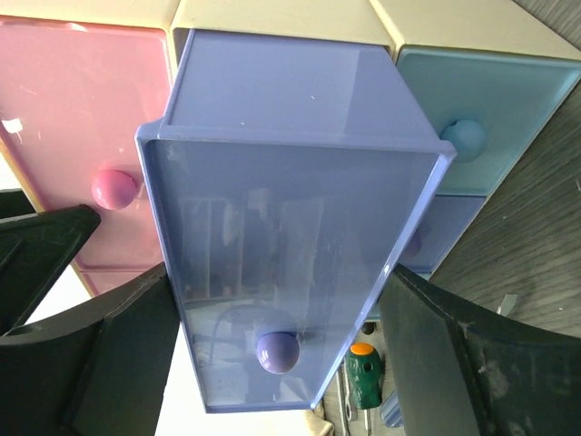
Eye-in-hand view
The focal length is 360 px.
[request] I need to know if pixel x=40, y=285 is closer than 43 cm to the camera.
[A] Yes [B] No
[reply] A
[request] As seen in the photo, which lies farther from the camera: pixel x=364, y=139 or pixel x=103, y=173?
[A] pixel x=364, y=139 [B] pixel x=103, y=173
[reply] B
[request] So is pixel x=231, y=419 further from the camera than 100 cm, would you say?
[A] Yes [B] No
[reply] B
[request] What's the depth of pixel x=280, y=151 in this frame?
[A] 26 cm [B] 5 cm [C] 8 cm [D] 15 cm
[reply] C
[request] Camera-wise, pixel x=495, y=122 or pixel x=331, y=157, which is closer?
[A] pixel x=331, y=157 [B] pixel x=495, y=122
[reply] A
